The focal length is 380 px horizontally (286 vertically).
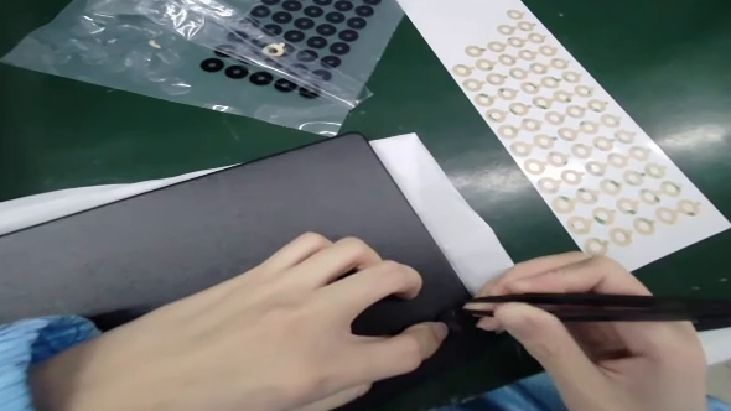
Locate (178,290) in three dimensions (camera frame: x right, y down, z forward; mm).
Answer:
(-82, 47, 192)

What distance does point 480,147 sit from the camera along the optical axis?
228 millimetres

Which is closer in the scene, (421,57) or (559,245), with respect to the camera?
(559,245)

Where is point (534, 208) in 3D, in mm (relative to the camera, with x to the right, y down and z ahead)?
(97, 2, 222)

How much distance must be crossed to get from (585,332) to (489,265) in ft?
0.172

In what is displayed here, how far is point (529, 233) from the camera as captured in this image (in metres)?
0.219

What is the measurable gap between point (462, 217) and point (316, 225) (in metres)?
0.077

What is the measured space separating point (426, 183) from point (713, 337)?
29.36 inches

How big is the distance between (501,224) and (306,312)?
123mm

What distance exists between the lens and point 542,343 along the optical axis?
15.8 centimetres

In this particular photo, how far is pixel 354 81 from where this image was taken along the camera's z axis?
0.232m

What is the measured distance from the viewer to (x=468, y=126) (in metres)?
0.231

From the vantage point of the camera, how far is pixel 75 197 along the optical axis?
0.200 m

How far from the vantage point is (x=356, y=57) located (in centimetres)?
23.8

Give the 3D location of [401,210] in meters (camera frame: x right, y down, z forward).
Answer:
(0.020, 0.002, 0.209)

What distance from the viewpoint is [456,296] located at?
0.666 feet

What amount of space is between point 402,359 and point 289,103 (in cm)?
17.8

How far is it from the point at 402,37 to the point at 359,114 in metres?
0.091

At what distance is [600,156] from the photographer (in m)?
0.235
